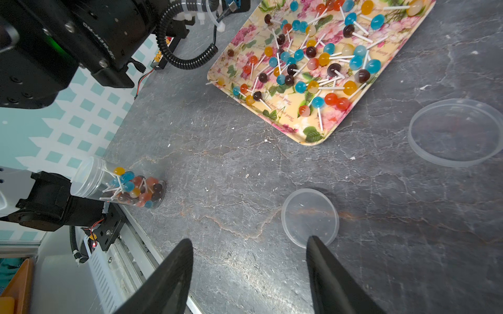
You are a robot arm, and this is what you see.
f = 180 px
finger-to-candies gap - 0.259 m
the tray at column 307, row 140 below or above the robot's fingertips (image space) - Above
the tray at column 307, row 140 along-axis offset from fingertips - 0.140 m
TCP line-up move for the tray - Right by 0.072 m and up by 0.003 m
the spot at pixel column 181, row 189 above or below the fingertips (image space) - Above
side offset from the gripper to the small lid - Right by 0.065 m
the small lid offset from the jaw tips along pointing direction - 0.076 m
